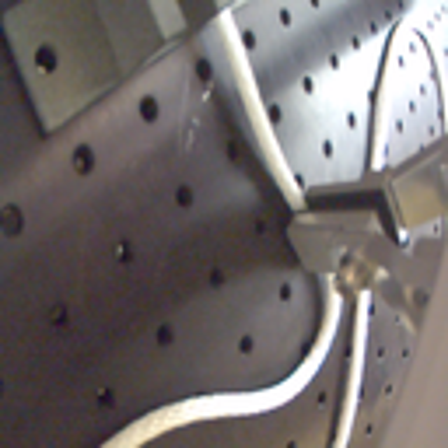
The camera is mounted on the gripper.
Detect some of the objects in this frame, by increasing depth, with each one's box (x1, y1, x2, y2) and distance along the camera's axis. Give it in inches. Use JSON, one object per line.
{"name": "metal plate", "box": [4, 0, 119, 130], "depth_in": 3.6}
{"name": "metal bracket", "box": [4, 0, 231, 133], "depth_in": 3.6}
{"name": "white cable", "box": [102, 276, 343, 448], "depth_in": 4.2}
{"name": "metal plate", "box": [0, 0, 413, 448], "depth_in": 4.4}
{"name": "white cable", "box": [217, 10, 304, 210], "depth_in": 4.7}
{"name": "white cable", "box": [332, 290, 371, 448], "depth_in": 6.8}
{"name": "white cable", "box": [368, 21, 448, 172], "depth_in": 7.3}

